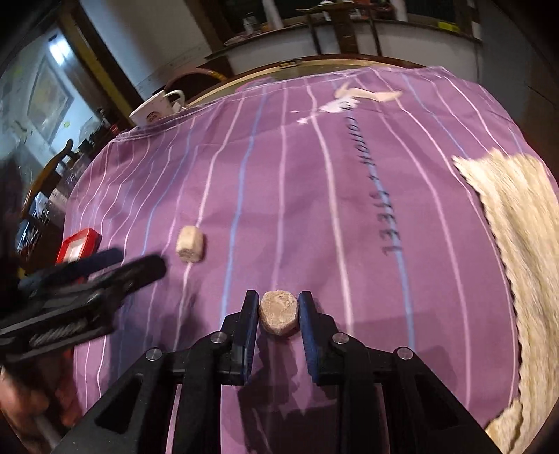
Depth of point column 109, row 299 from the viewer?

Point column 109, row 299 sits about 8.3 cm away.

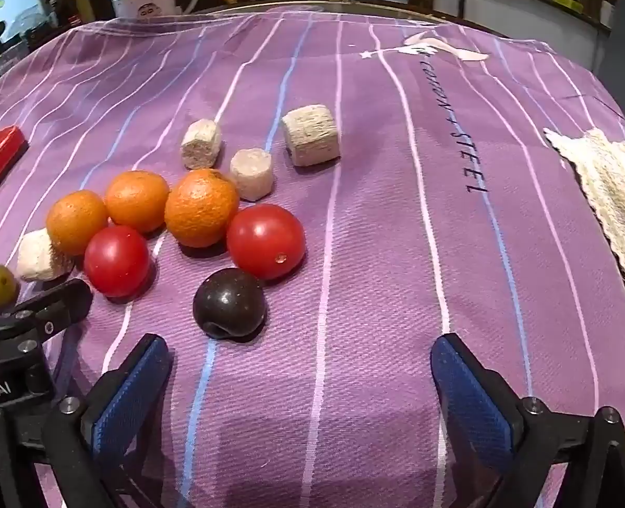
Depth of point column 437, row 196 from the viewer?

Point column 437, row 196 sits about 15.8 cm away.

